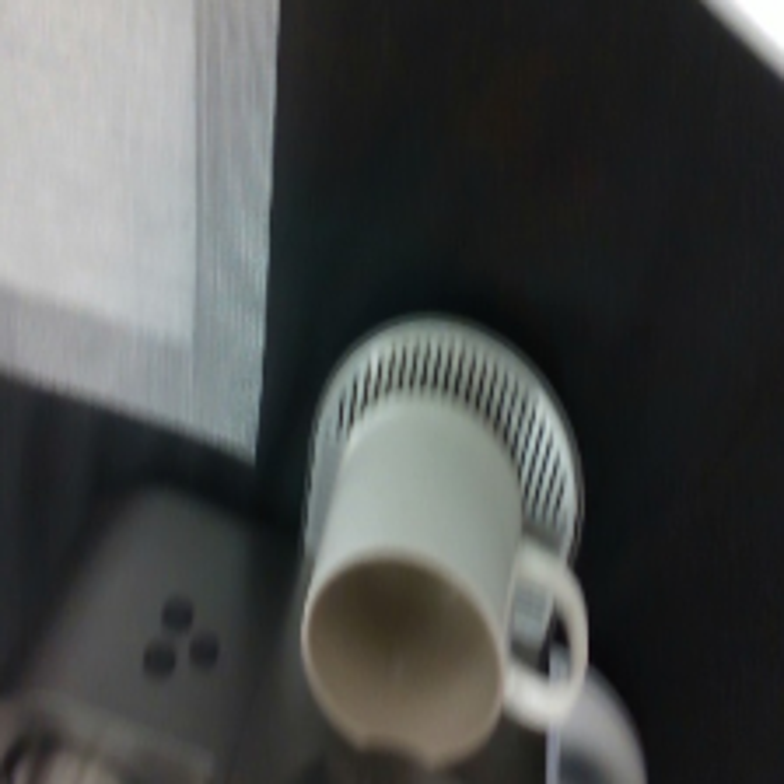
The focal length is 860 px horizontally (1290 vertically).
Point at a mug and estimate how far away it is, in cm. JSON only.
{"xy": [421, 554], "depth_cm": 36.7}
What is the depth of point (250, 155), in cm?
43.9
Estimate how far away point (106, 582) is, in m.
0.461
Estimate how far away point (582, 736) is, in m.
0.480
